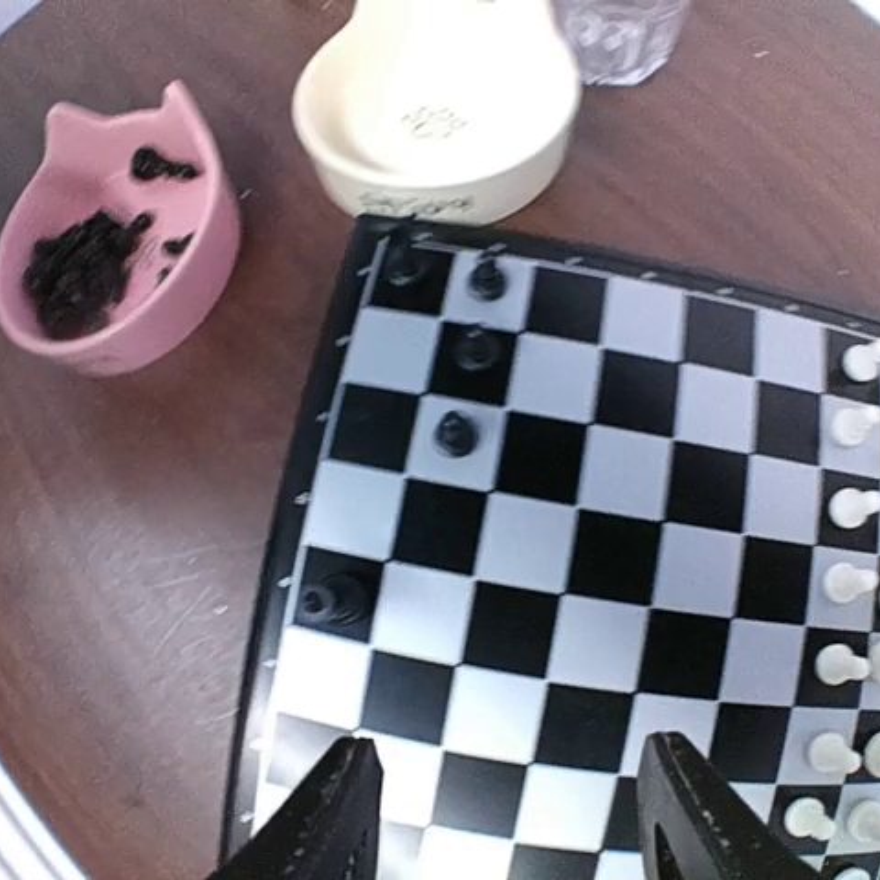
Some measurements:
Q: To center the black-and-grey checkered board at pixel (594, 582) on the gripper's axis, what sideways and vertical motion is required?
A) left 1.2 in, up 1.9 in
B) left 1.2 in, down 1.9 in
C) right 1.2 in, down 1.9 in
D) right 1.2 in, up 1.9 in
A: C
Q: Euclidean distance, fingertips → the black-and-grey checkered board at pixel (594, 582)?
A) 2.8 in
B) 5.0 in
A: B
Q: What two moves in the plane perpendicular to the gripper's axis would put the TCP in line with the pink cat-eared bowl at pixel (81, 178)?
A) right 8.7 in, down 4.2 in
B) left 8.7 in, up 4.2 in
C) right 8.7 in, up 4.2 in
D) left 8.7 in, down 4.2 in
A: B
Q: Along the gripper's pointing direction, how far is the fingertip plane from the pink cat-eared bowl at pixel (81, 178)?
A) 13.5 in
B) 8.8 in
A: B
